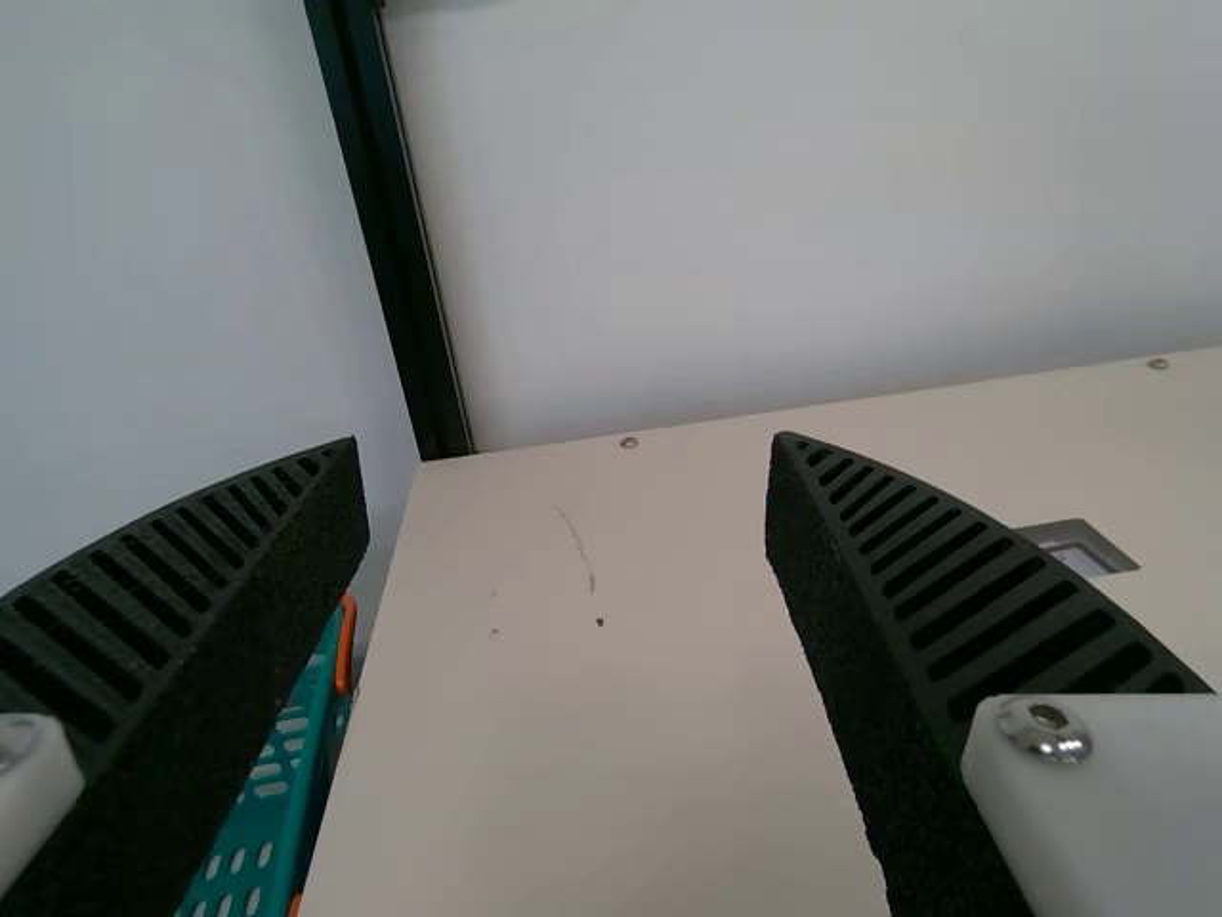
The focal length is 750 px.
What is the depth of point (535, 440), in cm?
64.5
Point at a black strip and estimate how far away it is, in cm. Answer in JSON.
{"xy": [340, 48], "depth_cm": 46.9}
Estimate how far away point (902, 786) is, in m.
0.080
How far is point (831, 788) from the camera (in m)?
0.303
